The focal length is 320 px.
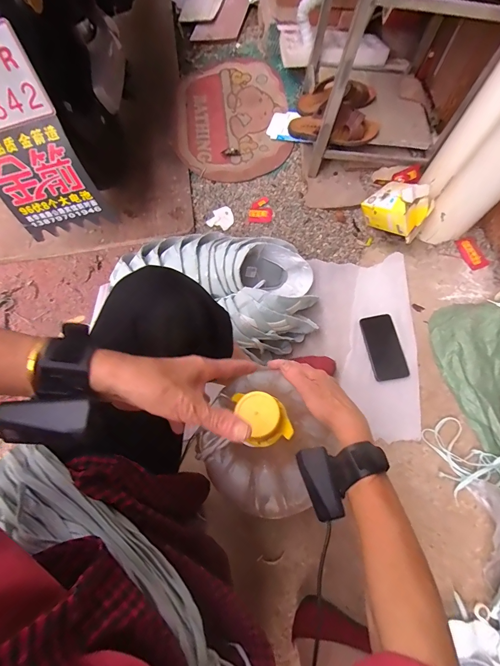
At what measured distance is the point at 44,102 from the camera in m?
0.614

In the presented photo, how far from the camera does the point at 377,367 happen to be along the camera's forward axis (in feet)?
2.472

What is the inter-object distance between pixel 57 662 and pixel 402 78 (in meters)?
1.425

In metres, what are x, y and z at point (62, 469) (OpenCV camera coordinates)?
(-0.195, 0.142, 0.338)

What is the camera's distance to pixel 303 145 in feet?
3.314

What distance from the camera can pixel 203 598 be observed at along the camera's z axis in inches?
13.65

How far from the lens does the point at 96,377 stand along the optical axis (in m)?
0.265

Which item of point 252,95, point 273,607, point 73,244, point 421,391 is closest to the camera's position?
point 273,607

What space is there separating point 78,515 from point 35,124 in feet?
2.339

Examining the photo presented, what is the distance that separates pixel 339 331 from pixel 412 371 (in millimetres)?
183

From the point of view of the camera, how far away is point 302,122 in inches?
36.13

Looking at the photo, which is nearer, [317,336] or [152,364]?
[152,364]

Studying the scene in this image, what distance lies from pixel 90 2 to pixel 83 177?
0.418m

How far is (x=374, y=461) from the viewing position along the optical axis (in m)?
0.343

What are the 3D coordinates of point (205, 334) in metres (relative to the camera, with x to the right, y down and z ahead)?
(-0.061, 0.002, 0.442)

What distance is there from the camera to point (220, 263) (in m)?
0.757

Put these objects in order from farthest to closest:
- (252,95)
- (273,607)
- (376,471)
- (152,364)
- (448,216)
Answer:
(252,95) > (448,216) > (273,607) > (376,471) > (152,364)

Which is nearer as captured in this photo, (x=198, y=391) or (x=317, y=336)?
(x=198, y=391)

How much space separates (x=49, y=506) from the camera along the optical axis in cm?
31.5

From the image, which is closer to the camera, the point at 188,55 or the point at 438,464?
the point at 438,464

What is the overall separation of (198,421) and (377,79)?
3.986 ft

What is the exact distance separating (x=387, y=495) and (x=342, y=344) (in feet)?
1.616

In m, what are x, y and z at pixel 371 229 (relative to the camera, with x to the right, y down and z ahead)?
(0.349, -0.296, 0.931)
